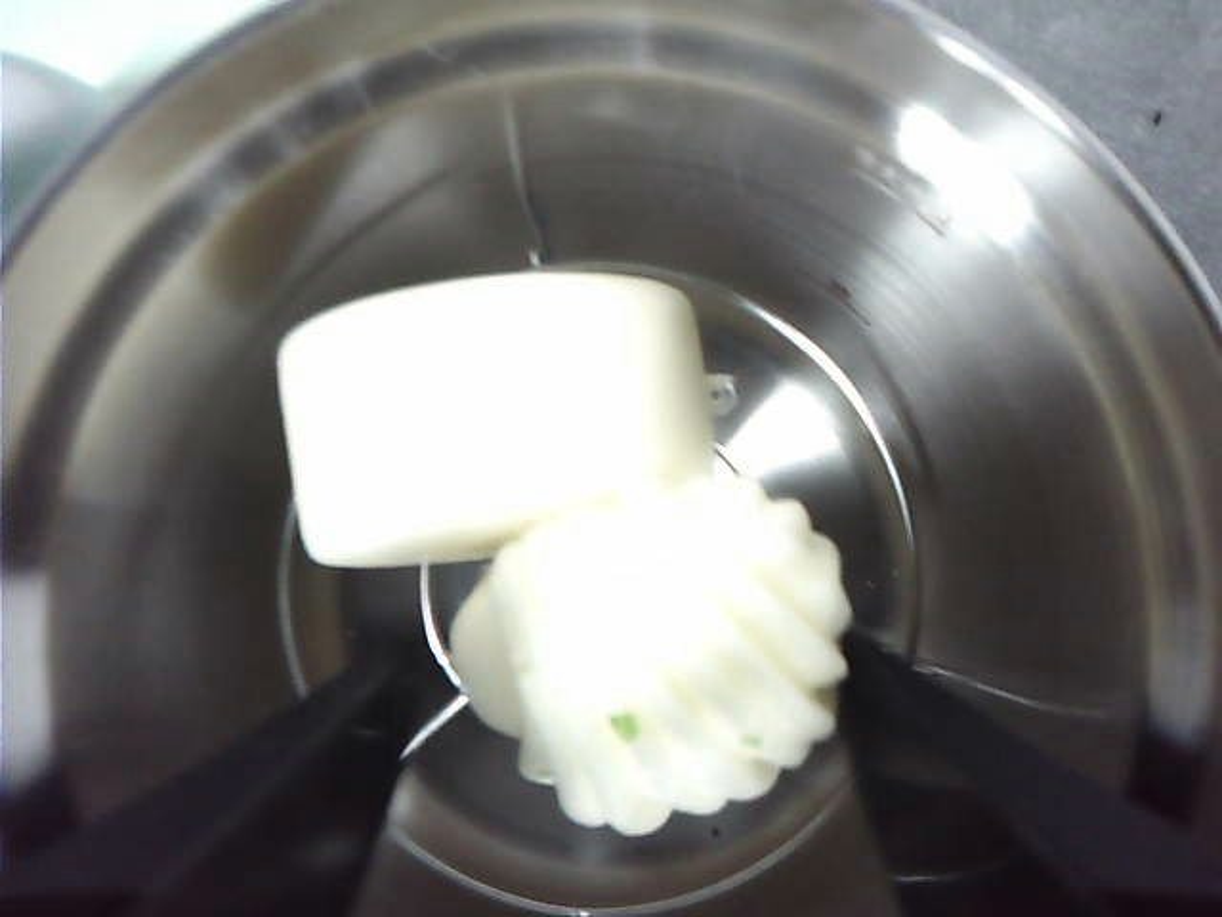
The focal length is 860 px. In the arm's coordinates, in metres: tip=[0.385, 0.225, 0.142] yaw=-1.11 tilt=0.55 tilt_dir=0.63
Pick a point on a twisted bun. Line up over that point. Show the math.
Twisted bun: pixel (657, 650)
Going straight down, the gripper lands at: (633, 662)
Offset right in the image ≈ 0.005 m
Offset up in the image ≈ 0.003 m
Image right, in the arm's axes = (cos(yaw), sin(yaw)) = (cos(-1.11), sin(-1.11)) = (0.445, -0.896)
Image up, in the arm's axes = (-sin(yaw), cos(yaw)) = (0.896, 0.445)
Move = offset right · image right + offset up · image up = 0.005 · (0.445, -0.896) + 0.003 · (0.896, 0.445) = (0.005, -0.003) m
Goal = tip + move = (0.385, 0.225) + (0.005, -0.003) = (0.390, 0.222) m
Length of the move = √(0.005² + (-0.003)²) = 0.006 m
Lined up already (within 0.02 m)? 0.006 < 0.02, so yes
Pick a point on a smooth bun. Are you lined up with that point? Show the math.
Smooth bun: pixel (485, 411)
Going straight down, the gripper lands at: (633, 662)
Offset right in the image ≈ -0.016 m
Offset up in the image ≈ 0.031 m
Image right, in the arm's axes = (cos(yaw), sin(yaw)) = (cos(-1.11), sin(-1.11)) = (0.445, -0.896)
Image up, in the arm's axes = (-sin(yaw), cos(yaw)) = (0.896, 0.445)
Move = offset right · image right + offset up · image up = -0.016 · (0.445, -0.896) + 0.031 · (0.896, 0.445) = (0.021, 0.028) m
Goal = tip + move = (0.385, 0.225) + (0.021, 0.028) = (0.406, 0.253) m
Length of the move = √(0.021² + 0.028²) = 0.035 m
Lined up (within 0.02 m)? 0.035 ≥ 0.02, so no
